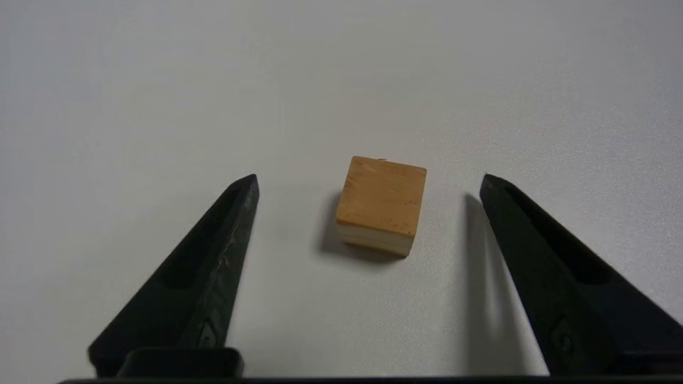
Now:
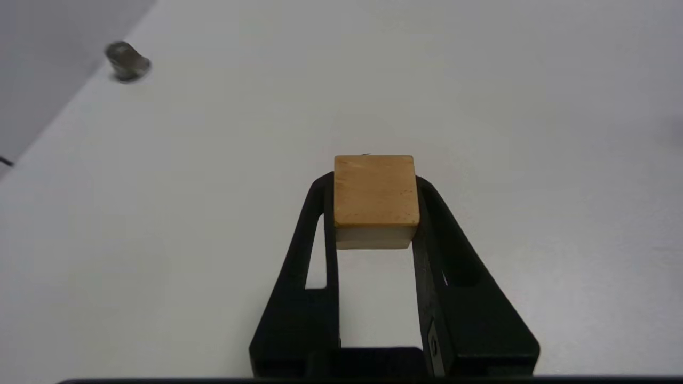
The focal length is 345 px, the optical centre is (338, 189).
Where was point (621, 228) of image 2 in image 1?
out of view
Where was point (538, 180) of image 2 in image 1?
[603, 97]
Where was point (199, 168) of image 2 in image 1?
[98, 84]
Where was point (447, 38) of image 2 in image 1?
out of view
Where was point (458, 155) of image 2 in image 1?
[484, 64]
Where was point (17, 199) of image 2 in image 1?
out of view
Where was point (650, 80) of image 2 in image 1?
out of view
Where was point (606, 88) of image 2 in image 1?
out of view
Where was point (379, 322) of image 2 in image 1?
[369, 312]
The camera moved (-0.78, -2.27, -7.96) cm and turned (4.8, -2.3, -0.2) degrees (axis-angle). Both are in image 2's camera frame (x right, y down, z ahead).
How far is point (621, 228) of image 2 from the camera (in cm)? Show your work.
Match in image 1: out of view, so can't triangulate
Depth by eye ≈ 21.9 cm
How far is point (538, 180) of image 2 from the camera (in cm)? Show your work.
Match in image 1: (603, 97)
Lens distortion: small
Corrected for the turn = (603, 97) rotated by (-4.8, 2.3, 0.2) degrees = (621, 126)
Parallax in x = 621 − 538 = 83 px
Pixels from centre = 621 − 338 = 283 px
Depth = (focal length × move right − pixels from centre × move ahead) / parallax = (345 × (-0.78) − 283 × (-7.96)) / 83 = (-269.1 − (-2252.68)) / 83 = 1983.58 / 83 = 23.9 cm
